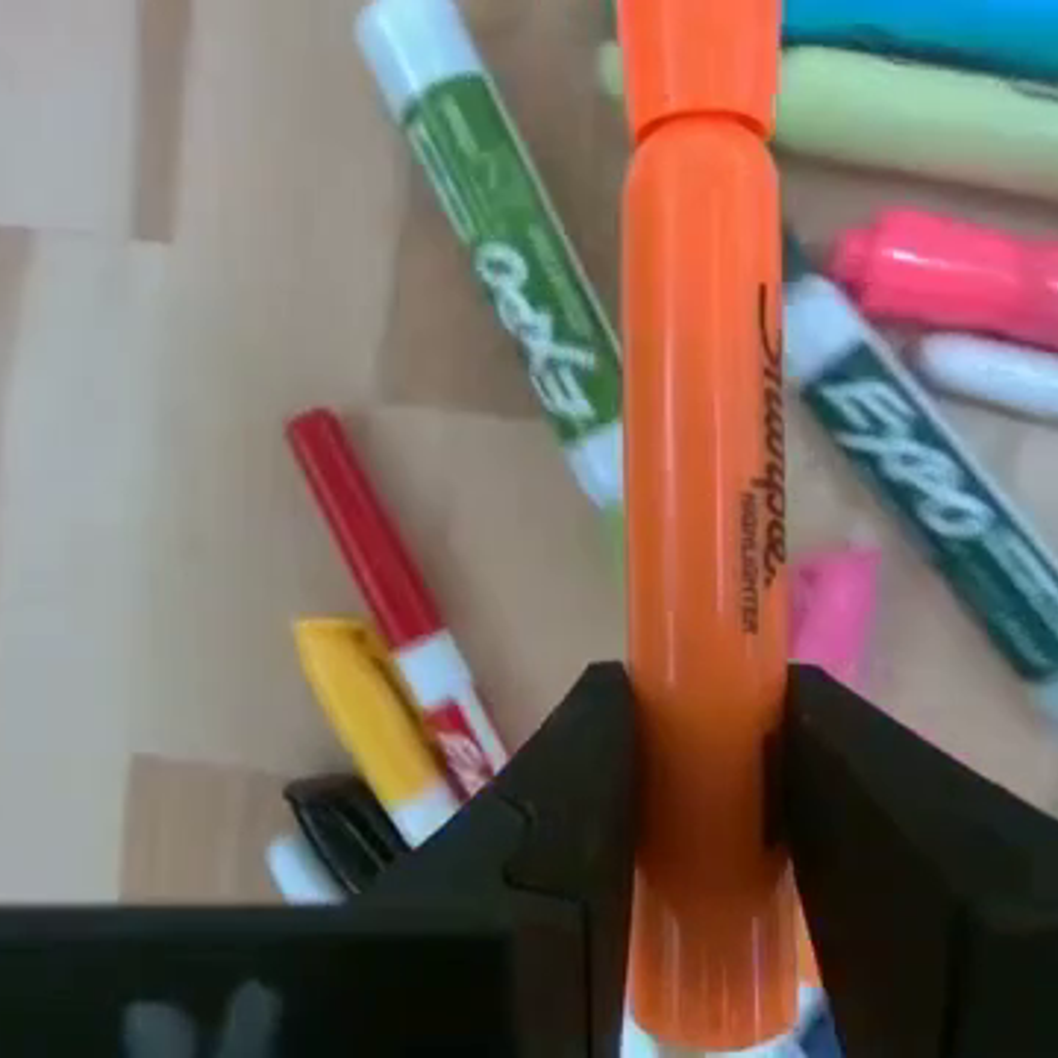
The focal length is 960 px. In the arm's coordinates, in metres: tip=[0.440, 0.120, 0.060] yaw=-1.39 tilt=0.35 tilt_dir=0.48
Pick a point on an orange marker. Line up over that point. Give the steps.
Orange marker: pixel (697, 442)
Where the gripper would land: (706, 696)
Offset right in the picture ~ -0.001 m
Offset up in the picture ~ 0.029 m
Picture right, in the arm's axes = (cos(yaw), sin(yaw)) = (cos(-1.39), sin(-1.39)) = (0.180, -0.984)
Picture up, in the arm's axes = (-sin(yaw), cos(yaw)) = (0.984, 0.180)
Move = offset right * picture right + offset up * picture up = -0.001 * (0.180, -0.984) + 0.029 * (0.984, 0.180) = (0.028, 0.006) m
Goal = tip + move = (0.440, 0.120) + (0.028, 0.006) = (0.468, 0.126) m
Length of the move = sqrt(0.028**2 + 0.006**2) = 0.029 m
Lined up to begin with (within 0.02 m)? 0.029 >= 0.02, so no
